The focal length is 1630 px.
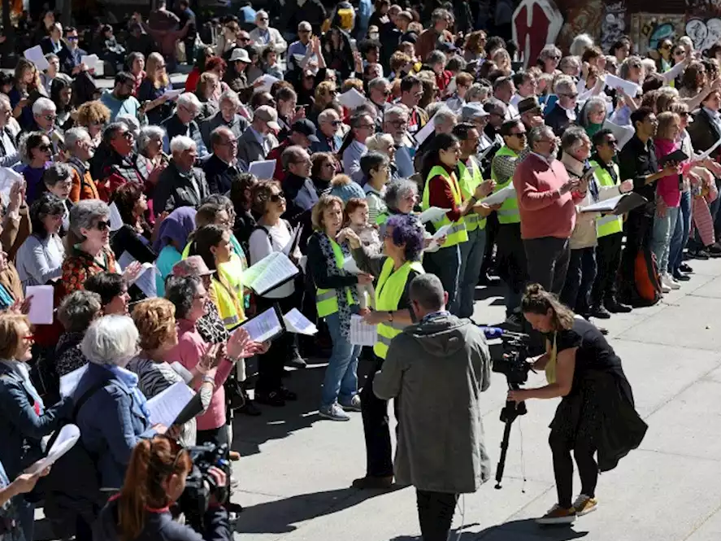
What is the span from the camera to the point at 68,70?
21114 mm

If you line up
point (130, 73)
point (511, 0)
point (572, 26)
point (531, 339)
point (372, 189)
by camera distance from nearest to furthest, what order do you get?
point (531, 339)
point (372, 189)
point (130, 73)
point (572, 26)
point (511, 0)

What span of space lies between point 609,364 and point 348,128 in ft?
21.8

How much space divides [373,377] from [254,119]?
5465 millimetres

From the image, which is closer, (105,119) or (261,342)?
(261,342)

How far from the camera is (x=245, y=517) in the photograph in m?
9.21

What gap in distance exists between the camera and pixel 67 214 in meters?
11.0

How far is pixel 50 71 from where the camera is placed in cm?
1747

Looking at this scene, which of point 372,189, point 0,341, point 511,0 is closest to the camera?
point 0,341

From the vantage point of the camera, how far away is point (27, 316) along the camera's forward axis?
26.3 feet

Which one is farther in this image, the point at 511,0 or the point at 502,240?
the point at 511,0

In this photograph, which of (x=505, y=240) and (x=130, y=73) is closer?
(x=505, y=240)

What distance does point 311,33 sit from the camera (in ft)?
73.5

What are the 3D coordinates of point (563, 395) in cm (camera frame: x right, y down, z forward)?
(110, 68, 886)

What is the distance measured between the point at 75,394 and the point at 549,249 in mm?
5774

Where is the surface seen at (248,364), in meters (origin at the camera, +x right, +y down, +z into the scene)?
(-0.78, 0.66, 11.31)

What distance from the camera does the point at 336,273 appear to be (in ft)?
34.8

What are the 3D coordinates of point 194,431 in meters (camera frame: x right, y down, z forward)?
(-0.85, 0.83, 8.34)

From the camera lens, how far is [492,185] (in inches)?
475

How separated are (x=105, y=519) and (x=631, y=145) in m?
9.04

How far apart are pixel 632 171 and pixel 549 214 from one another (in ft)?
6.07

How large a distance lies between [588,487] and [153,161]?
492cm

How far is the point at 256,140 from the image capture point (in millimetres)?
14090
